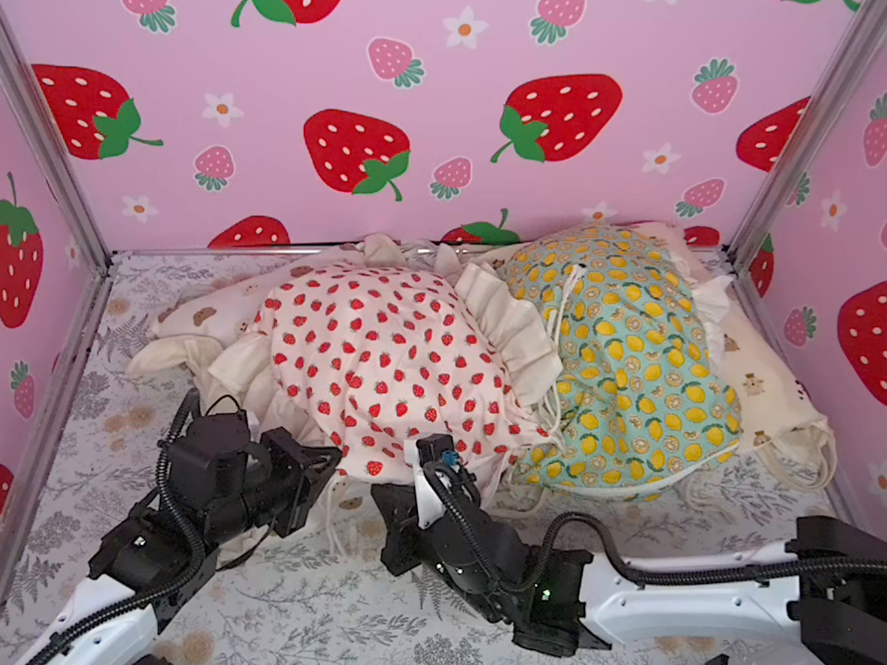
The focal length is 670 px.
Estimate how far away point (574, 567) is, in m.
0.61
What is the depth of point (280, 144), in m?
1.12
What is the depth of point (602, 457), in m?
0.86
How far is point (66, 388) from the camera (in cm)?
110.3
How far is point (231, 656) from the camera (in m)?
0.81
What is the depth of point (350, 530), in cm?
90.8
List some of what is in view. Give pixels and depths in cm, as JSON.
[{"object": "cream animal print pillow", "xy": [781, 421], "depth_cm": 93.3}]
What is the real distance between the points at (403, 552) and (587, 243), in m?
0.51
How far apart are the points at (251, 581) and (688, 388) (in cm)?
60.1
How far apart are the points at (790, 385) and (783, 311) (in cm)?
25.5
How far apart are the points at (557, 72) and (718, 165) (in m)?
0.35
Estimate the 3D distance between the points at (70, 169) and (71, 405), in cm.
39.0
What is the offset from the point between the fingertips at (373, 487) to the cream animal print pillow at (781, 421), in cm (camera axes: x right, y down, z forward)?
56.2, -5.4, 15.3
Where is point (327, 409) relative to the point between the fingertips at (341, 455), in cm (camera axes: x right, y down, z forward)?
-1.9, -4.9, 2.5
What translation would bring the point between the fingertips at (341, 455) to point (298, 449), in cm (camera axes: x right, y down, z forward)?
-4.5, -1.3, -3.7
